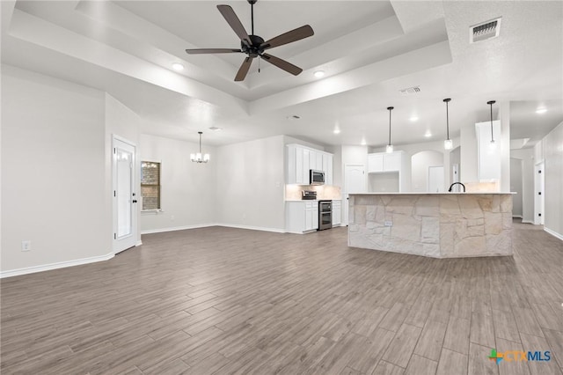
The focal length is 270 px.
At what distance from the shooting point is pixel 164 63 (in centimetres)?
398

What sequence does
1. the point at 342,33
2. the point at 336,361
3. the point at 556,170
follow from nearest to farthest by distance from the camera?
the point at 336,361, the point at 342,33, the point at 556,170

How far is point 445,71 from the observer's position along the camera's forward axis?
3643 millimetres

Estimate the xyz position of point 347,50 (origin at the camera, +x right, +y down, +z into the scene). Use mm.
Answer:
(910, -1900, 3691)

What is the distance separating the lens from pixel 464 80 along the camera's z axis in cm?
393

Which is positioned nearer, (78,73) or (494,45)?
(494,45)

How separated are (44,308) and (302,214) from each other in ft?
18.2

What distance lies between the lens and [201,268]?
3932 millimetres

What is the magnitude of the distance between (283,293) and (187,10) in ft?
11.4

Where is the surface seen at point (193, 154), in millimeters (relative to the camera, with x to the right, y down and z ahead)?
(-2583, -973, 7844)

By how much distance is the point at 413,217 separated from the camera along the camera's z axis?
15.5 feet

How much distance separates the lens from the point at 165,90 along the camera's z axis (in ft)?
13.9

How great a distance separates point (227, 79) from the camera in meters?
4.51

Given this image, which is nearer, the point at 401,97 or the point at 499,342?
the point at 499,342

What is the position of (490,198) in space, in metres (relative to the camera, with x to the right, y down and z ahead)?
(3.57, 0.19, 4.54)

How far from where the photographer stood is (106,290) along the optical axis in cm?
308

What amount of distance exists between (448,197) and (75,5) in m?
5.69

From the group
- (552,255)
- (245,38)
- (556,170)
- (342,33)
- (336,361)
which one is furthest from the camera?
(556,170)

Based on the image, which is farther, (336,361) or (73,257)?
(73,257)

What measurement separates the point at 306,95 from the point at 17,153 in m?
4.36

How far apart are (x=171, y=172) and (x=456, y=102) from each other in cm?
745

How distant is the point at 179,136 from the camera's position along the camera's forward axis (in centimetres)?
793

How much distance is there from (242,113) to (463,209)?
449cm
